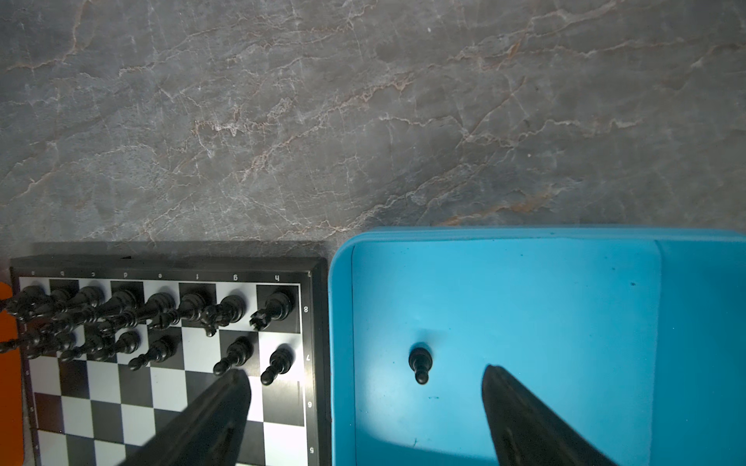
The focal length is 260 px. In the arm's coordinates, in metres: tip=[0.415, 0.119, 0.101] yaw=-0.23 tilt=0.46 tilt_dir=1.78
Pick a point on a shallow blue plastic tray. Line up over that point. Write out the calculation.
Shallow blue plastic tray: at (607, 313)
Going straight down, the gripper lands at: (387, 303)
Gap right in the image ≈ 0.130 m
Gap up in the image ≈ 0.002 m
Image right, in the arm's axes = (cos(yaw), sin(yaw)) = (cos(-0.23), sin(-0.23)) = (0.974, -0.228)
Image up, in the arm's axes = (-sin(yaw), cos(yaw)) = (0.228, 0.974)
Move = gap right * image right + gap up * image up = 0.130 * (0.974, -0.228) + 0.002 * (0.228, 0.974) = (0.127, -0.028) m
New position = tip + move = (0.415, 0.119) + (0.127, -0.028) = (0.542, 0.091) m
Length of the move = sqrt(0.127^2 + (-0.028)^2) = 0.130 m
Lined up to begin with (within 0.02 m)? 0.130 >= 0.02, so no
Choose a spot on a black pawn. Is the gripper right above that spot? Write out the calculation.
Black pawn: at (281, 360)
Going straight down, the gripper lands at: (387, 303)
Gap right in the image ≈ -0.068 m
Gap up in the image ≈ -0.032 m
Image right, in the arm's axes = (cos(yaw), sin(yaw)) = (cos(-0.23), sin(-0.23)) = (0.974, -0.228)
Image up, in the arm's axes = (-sin(yaw), cos(yaw)) = (0.228, 0.974)
Move = gap right * image right + gap up * image up = -0.068 * (0.974, -0.228) + (-0.032) * (0.228, 0.974) = (-0.074, -0.016) m
New position = tip + move = (0.415, 0.119) + (-0.074, -0.016) = (0.341, 0.103) m
Length of the move = sqrt((-0.074)^2 + (-0.016)^2) = 0.076 m
Lined up (within 0.02 m)? 0.076 >= 0.02, so no
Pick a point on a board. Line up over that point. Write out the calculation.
Board: at (99, 406)
Going straight down, the gripper lands at: (387, 303)
Gap right in the image ≈ -0.235 m
Gap up in the image ≈ -0.089 m
Image right, in the arm's axes = (cos(yaw), sin(yaw)) = (cos(-0.23), sin(-0.23)) = (0.974, -0.228)
Image up, in the arm's axes = (-sin(yaw), cos(yaw)) = (0.228, 0.974)
Move = gap right * image right + gap up * image up = -0.235 * (0.974, -0.228) + (-0.089) * (0.228, 0.974) = (-0.249, -0.033) m
New position = tip + move = (0.415, 0.119) + (-0.249, -0.033) = (0.166, 0.086) m
Length of the move = sqrt((-0.249)^2 + (-0.033)^2) = 0.251 m
Lined up to begin with (within 0.02 m)? 0.251 >= 0.02, so no
